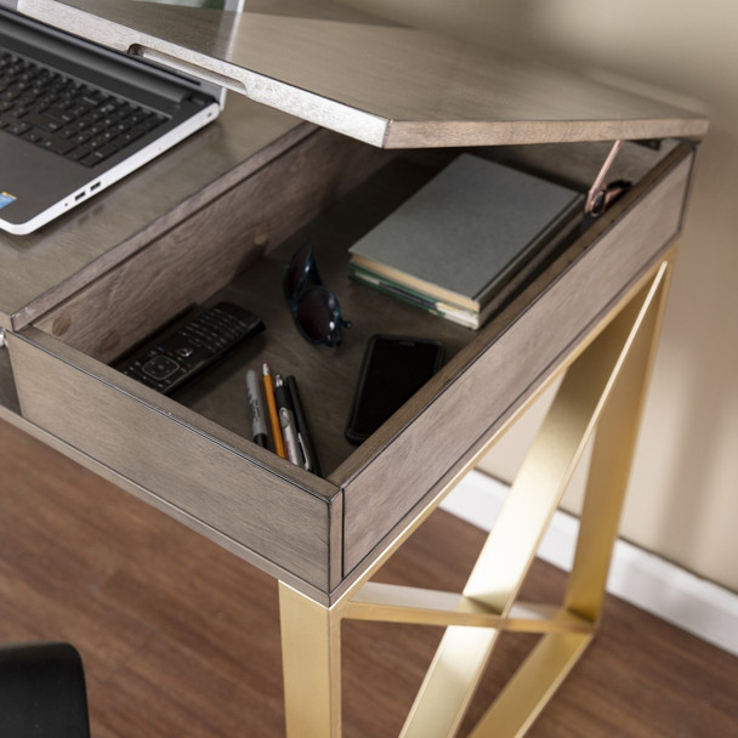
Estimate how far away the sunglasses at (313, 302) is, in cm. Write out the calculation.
Edge pixels: (292, 255), (339, 346)
Real size parallel to the image plane ~ 9.7 cm
Size in pixels = sqrt((339 - 292)**2 + (346 - 255)**2) = 102 px
Focal length ~ 1730 px
Distance = focal length * real size / size in pixels = 1730 * 9.7 / 102 = 164.5 cm
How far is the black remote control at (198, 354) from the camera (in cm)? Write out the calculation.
Edge pixels: (136, 381), (243, 307)
Real size parallel to the image plane ~ 12.1 cm
Size in pixels = sqrt((243 - 136)**2 + (381 - 307)**2) = 130 px
Distance = focal length * real size / size in pixels = 1730 * 12.1 / 130 = 161.0 cm
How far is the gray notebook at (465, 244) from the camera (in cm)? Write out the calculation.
Edge pixels: (351, 260), (581, 194)
Real size parallel to the image plane ~ 23.8 cm
Size in pixels = sqrt((581 - 351)**2 + (260 - 194)**2) = 239 px
Distance = focal length * real size / size in pixels = 1730 * 23.8 / 239 = 172.3 cm
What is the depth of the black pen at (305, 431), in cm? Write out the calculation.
Edge pixels: (290, 375), (315, 474)
Real size parallel to the image plane ~ 9.1 cm
Size in pixels = sqrt((315 - 290)**2 + (474 - 375)**2) = 102 px
Distance = focal length * real size / size in pixels = 1730 * 9.1 / 102 = 154.3 cm
